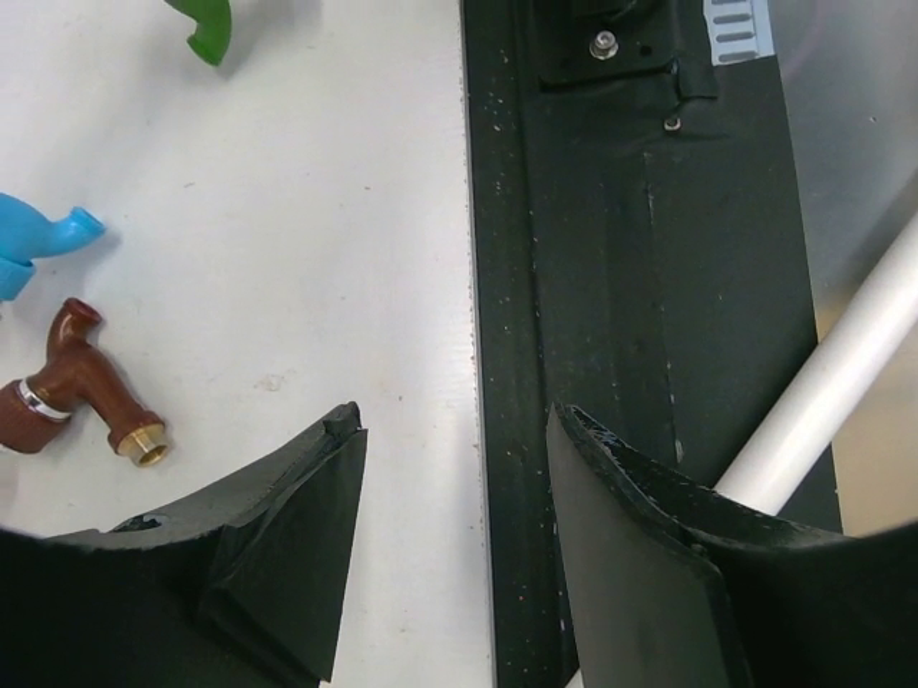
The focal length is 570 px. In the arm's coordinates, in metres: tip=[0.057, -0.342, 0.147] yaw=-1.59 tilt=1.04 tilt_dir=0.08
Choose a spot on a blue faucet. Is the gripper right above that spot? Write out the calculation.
Blue faucet: pixel (36, 244)
Where the gripper would land: (507, 427)
Offset right in the picture ≈ -0.247 m
Offset up in the picture ≈ 0.095 m
Picture right, in the arm's axes = (cos(yaw), sin(yaw)) = (cos(-1.59), sin(-1.59)) = (-0.019, -1.000)
Picture up, in the arm's axes = (-sin(yaw), cos(yaw)) = (1.000, -0.019)
Move = offset right × picture right + offset up × picture up = -0.247 × (-0.019, -1.000) + 0.095 × (1.000, -0.019) = (0.100, 0.245) m
New position = tip + move = (0.057, -0.342) + (0.100, 0.245) = (0.157, -0.097) m
Distance to move = √(0.100² + 0.245²) = 0.265 m
Lined up (within 0.02 m)? 0.265 ≥ 0.02, so no
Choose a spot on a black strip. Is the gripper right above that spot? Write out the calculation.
Black strip: pixel (631, 287)
Where the gripper would land: (507, 427)
Offset right in the picture ≈ 0.063 m
Offset up in the picture ≈ 0.068 m
Picture right, in the arm's axes = (cos(yaw), sin(yaw)) = (cos(-1.59), sin(-1.59)) = (-0.019, -1.000)
Picture up, in the arm's axes = (-sin(yaw), cos(yaw)) = (1.000, -0.019)
Move = offset right × picture right + offset up × picture up = 0.063 × (-0.019, -1.000) + 0.068 × (1.000, -0.019) = (0.067, -0.064) m
New position = tip + move = (0.057, -0.342) + (0.067, -0.064) = (0.124, -0.406) m
Distance to move = √(0.067² + (-0.064)²) = 0.093 m
Lined up (within 0.02 m)? 0.093 ≥ 0.02, so no
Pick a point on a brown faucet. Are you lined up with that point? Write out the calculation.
Brown faucet: pixel (72, 394)
Where the gripper would land: (507, 427)
Offset right in the picture ≈ -0.234 m
Offset up in the picture ≈ 0.017 m
Picture right, in the arm's axes = (cos(yaw), sin(yaw)) = (cos(-1.59), sin(-1.59)) = (-0.019, -1.000)
Picture up, in the arm's axes = (-sin(yaw), cos(yaw)) = (1.000, -0.019)
Move = offset right × picture right + offset up × picture up = -0.234 × (-0.019, -1.000) + 0.017 × (1.000, -0.019) = (0.021, 0.234) m
New position = tip + move = (0.057, -0.342) + (0.021, 0.234) = (0.078, -0.108) m
Distance to move = √(0.021² + 0.234²) = 0.235 m
Lined up (within 0.02 m)? 0.235 ≥ 0.02, so no
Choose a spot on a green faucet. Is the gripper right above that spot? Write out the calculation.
Green faucet: pixel (208, 26)
Where the gripper would land: (507, 427)
Offset right in the picture ≈ -0.158 m
Offset up in the picture ≈ 0.216 m
Picture right, in the arm's axes = (cos(yaw), sin(yaw)) = (cos(-1.59), sin(-1.59)) = (-0.019, -1.000)
Picture up, in the arm's axes = (-sin(yaw), cos(yaw)) = (1.000, -0.019)
Move = offset right × picture right + offset up × picture up = -0.158 × (-0.019, -1.000) + 0.216 × (1.000, -0.019) = (0.219, 0.154) m
New position = tip + move = (0.057, -0.342) + (0.219, 0.154) = (0.276, -0.188) m
Distance to move = √(0.219² + 0.154²) = 0.268 m
Lined up (within 0.02 m)? 0.268 ≥ 0.02, so no
